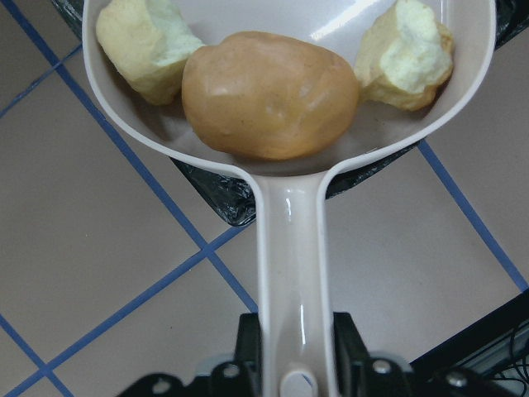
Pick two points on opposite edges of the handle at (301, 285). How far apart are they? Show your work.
True size ~ 2.6 cm
Endpoints: (259, 287), (327, 284)
Size in the image = sqrt((327 - 259)**2 + (287 - 284)**2) = 68 px
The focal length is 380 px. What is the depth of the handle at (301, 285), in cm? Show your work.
Distance = focal length * true size / size in the image = 380 * 2.6 / 68 = 14.5 cm
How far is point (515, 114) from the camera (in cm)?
39.3
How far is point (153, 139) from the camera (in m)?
0.196
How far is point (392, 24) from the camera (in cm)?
19.8
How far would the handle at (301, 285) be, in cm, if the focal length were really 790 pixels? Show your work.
Distance = focal length * true size / size in the image = 790 * 2.6 / 68 = 30.2 cm
